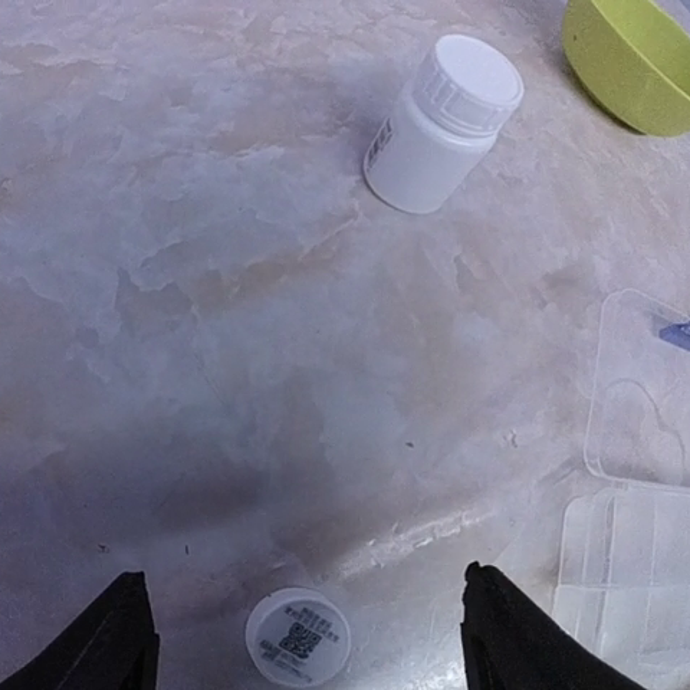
can u tell if the round lime-green bowl at <634, 58> is left or right of gripper
right
How much more forward travel do the fingers need to be level with the small white bottle at <446, 121>, in millimeters?
80 mm
what's the forward distance to the white cap at <467, 86> from the fingertips along the tool axis
(Unit: millimeters)
73 mm
What lateral correction lines the TCP up with the small white bottle at <446, 121>, in millimeters?
right: 39 mm
Distance of the round lime-green bowl at <634, 58> from the lens, in millimeters?
174 mm
